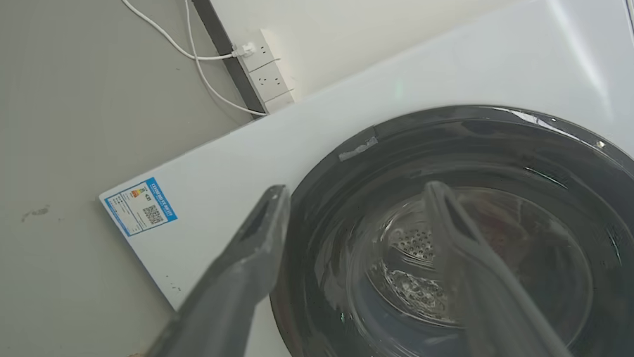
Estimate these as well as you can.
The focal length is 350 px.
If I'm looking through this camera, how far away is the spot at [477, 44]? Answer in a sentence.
The spot at [477, 44] lies at roughly 325 mm from the camera.
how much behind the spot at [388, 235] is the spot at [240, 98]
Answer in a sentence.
The spot at [240, 98] sits deeper in the scene than the spot at [388, 235], by 641 mm.
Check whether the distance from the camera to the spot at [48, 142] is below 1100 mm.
yes
